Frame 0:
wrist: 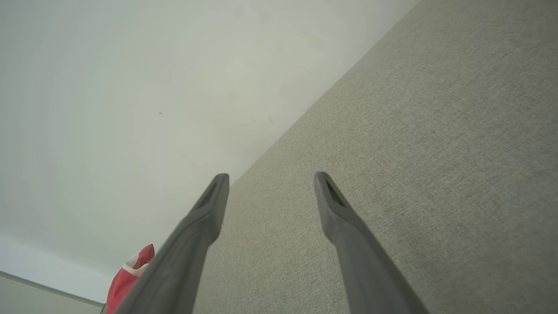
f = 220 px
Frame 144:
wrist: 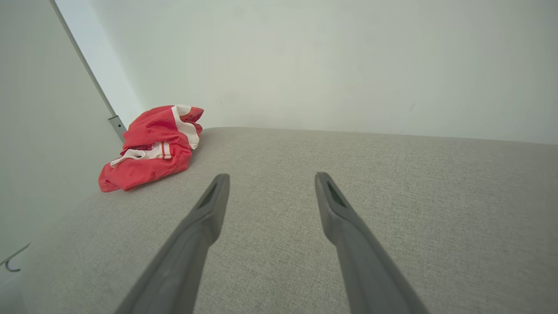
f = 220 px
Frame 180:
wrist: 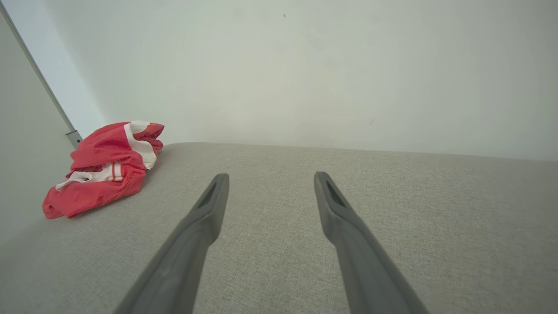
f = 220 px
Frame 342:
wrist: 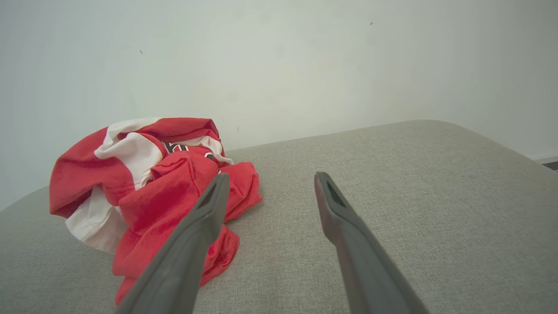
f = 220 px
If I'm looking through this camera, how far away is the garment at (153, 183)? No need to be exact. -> 7 inches
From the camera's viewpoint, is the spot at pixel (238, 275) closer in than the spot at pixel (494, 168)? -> Yep
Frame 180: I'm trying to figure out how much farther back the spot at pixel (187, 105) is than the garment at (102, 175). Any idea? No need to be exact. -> 13 inches
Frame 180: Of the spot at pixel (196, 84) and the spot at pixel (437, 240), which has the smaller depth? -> The spot at pixel (437, 240)
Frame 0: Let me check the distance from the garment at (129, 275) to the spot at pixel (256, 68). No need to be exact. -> 22 inches
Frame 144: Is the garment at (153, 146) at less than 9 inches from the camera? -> Nope
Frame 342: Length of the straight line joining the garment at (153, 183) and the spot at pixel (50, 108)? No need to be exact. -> 27 inches
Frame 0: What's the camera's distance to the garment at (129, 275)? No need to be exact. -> 18 inches
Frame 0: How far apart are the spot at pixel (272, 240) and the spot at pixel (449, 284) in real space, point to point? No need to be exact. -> 7 inches
